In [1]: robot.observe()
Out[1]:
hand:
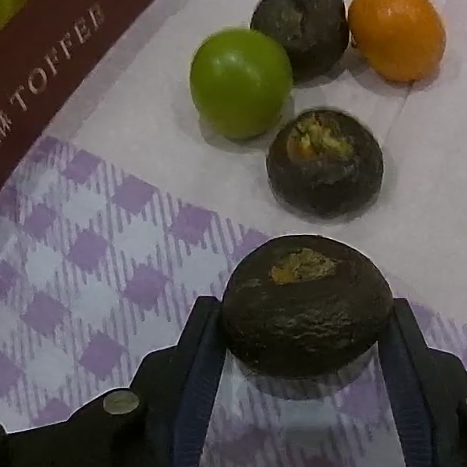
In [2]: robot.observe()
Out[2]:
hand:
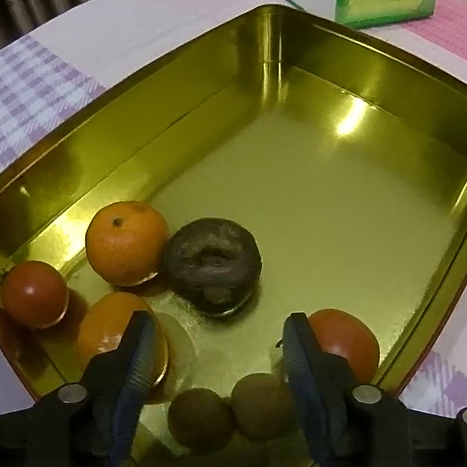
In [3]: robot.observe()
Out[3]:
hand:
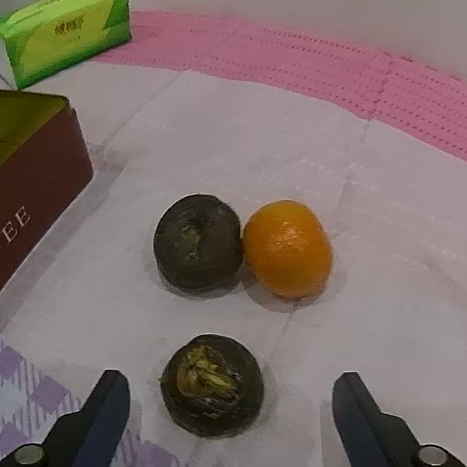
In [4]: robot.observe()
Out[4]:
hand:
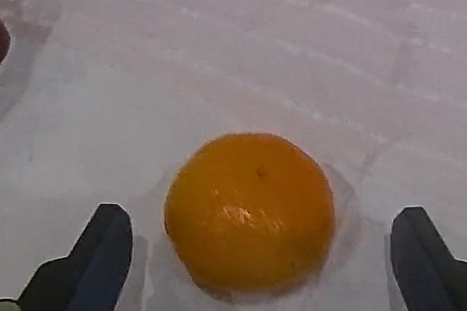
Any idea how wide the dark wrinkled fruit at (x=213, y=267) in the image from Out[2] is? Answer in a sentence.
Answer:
Width-wise, the dark wrinkled fruit at (x=213, y=267) in the image from Out[2] comes in at 0.041 metres.
